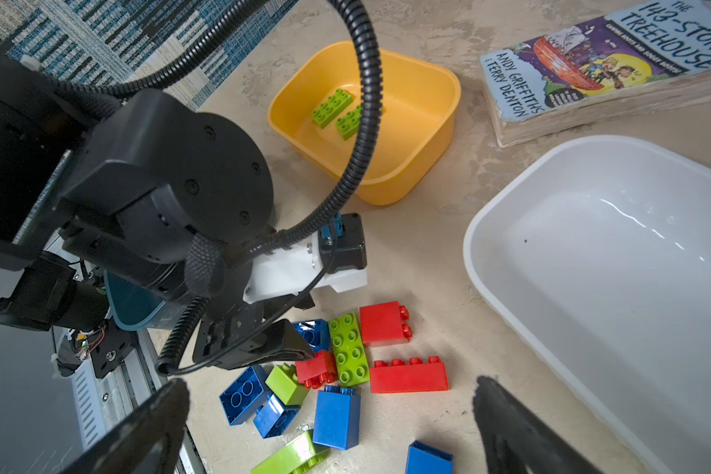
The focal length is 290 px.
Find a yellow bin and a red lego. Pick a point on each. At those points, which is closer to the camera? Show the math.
Yellow bin: at (421, 89), depth ≈ 37.4 cm
Red lego: at (401, 377), depth ≈ 25.6 cm
Compare the depths: 25.6 < 37.4
Closer to the camera: red lego
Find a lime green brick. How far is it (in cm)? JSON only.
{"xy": [346, 339], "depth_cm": 30.4}
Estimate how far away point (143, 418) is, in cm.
7.6
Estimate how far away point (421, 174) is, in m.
0.35
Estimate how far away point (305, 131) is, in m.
0.48
